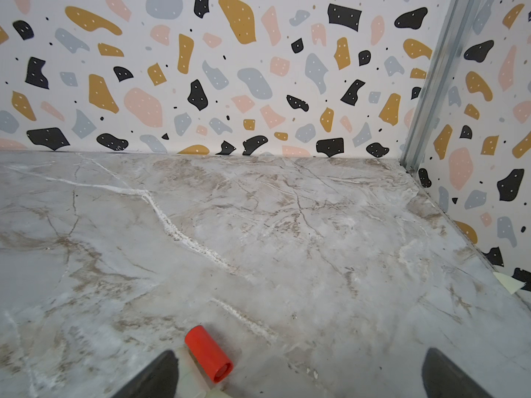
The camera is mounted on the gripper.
Depth of the red cap @ <207, 354> from the viewer? Answer in inches. No need to be exact. Just the number. Answer: 7
